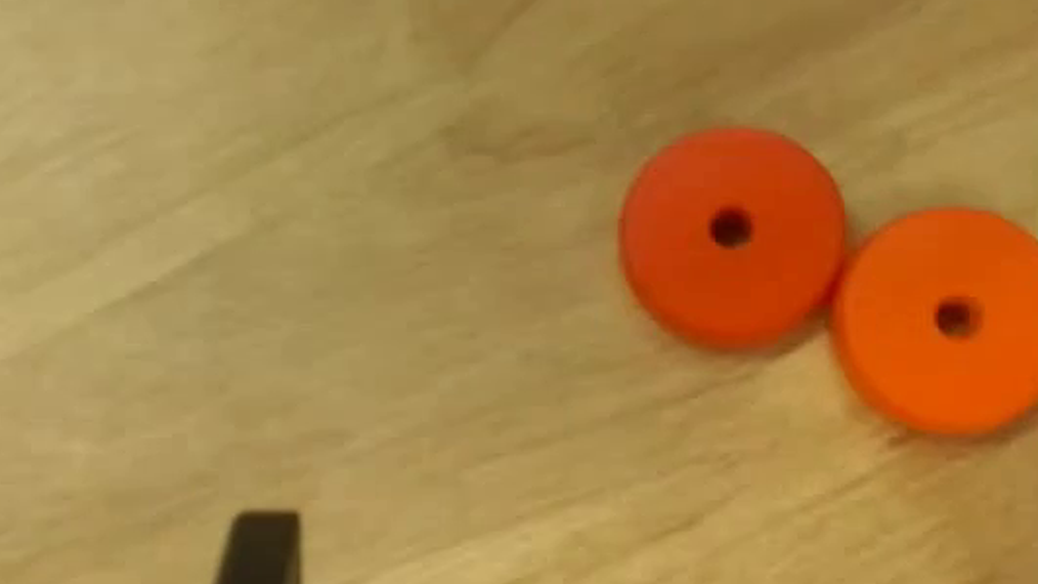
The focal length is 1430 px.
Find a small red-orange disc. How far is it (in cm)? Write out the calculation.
Pixel: (732, 231)
Edges: (620, 239), (845, 239)
Apparent size = 845 − 620 = 225 px
Real size ≈ 3.6 cm
Distance from the camera = focal length × real size ÷ apparent size = 1430 × 3.6 ÷ 225 = 22.9 cm
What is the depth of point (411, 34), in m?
0.258
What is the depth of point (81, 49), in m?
0.265
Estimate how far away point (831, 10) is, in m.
0.249
